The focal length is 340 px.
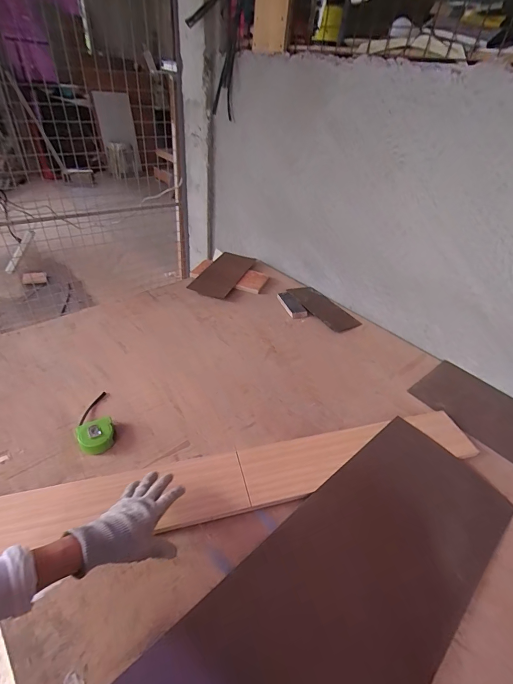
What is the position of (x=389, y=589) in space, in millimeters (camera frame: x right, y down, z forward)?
(238, 442, 606)

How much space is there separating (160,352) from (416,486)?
2.489ft

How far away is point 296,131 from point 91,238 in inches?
46.45

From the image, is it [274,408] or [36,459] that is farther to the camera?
[274,408]

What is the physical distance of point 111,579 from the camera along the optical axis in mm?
576

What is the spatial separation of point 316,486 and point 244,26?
1.480 m

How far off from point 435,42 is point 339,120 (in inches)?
11.03

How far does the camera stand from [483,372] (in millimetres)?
1020

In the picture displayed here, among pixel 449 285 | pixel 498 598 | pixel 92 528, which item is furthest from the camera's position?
pixel 449 285

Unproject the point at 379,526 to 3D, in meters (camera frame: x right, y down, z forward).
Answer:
(0.244, 0.367, 0.675)

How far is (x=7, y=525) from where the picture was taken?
60.7 centimetres

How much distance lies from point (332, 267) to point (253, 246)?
1.598 ft

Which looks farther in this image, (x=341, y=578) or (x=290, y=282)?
(x=290, y=282)

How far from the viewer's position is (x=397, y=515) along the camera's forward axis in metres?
0.678

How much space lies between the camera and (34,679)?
0.471 meters

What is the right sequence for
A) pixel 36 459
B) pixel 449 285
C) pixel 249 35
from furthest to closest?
1. pixel 249 35
2. pixel 449 285
3. pixel 36 459

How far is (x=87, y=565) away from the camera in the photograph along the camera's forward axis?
46.2cm

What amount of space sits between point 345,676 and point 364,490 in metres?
0.295

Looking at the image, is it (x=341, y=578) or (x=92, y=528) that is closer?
(x=92, y=528)

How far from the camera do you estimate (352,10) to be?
95.0 cm

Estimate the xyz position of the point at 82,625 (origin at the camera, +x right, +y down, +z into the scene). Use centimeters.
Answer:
(-26.9, 43.6, 52.4)

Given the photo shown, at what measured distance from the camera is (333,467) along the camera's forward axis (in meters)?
0.757

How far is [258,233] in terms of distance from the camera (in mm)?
1613
